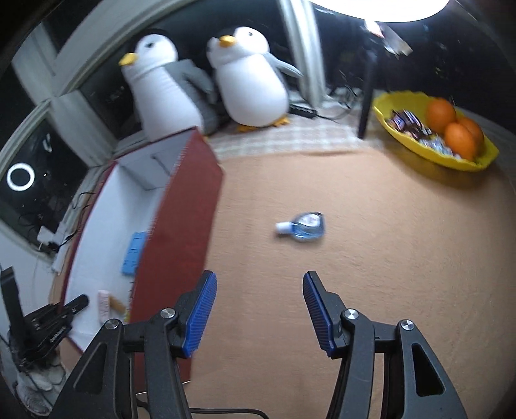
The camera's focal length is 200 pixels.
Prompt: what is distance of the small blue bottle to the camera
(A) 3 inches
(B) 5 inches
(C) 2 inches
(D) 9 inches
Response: (D)

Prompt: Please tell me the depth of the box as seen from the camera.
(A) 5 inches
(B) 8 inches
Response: (B)

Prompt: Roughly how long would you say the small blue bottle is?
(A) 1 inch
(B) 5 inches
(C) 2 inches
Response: (C)

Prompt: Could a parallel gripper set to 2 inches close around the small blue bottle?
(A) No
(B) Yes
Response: (B)

